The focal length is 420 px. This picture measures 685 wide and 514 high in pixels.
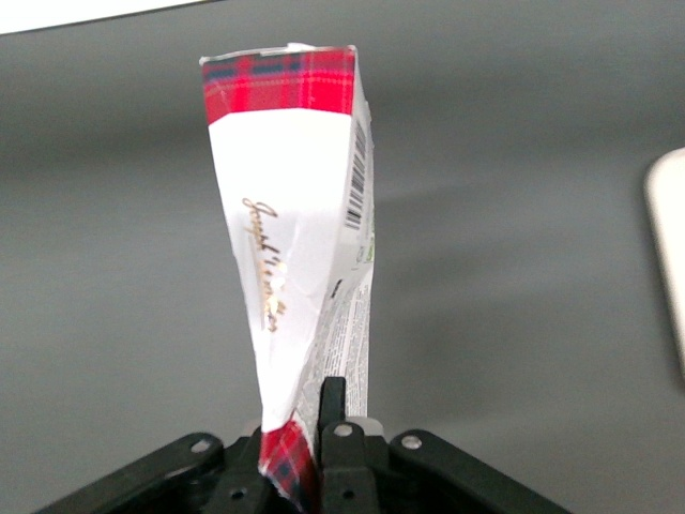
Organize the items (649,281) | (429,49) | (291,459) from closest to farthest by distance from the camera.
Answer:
1. (291,459)
2. (429,49)
3. (649,281)

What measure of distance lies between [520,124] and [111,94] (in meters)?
0.397

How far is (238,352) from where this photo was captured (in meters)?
0.423

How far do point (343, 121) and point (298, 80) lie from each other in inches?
0.55

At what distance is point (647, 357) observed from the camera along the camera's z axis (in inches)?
17.05

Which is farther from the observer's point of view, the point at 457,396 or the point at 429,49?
the point at 457,396

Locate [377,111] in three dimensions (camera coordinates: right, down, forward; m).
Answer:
(0.031, -0.146, 0.402)

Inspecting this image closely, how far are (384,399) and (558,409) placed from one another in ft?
0.607

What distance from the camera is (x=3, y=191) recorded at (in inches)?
15.83

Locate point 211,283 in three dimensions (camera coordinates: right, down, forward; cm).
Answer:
(-13.4, 2.1, 41.5)

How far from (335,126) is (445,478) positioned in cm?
8.5

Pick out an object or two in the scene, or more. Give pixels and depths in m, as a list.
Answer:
- box (294,246): 0.097 m

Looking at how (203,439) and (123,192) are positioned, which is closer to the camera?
(203,439)

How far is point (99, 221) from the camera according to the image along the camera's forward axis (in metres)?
0.407

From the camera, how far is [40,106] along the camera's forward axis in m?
0.394

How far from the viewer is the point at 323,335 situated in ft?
0.355

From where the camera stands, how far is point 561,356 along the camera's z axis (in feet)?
1.414

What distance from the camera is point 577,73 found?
402 millimetres
